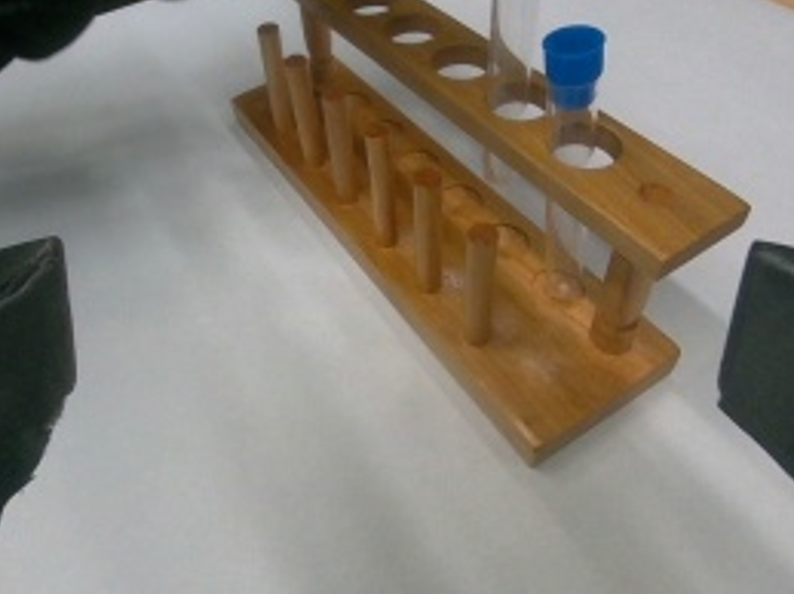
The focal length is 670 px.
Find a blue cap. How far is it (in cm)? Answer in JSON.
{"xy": [574, 44], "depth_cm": 18.3}
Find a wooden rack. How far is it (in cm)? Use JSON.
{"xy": [550, 359], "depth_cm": 23.6}
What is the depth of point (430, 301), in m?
0.259
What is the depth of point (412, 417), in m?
0.242
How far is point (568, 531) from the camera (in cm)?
21.0
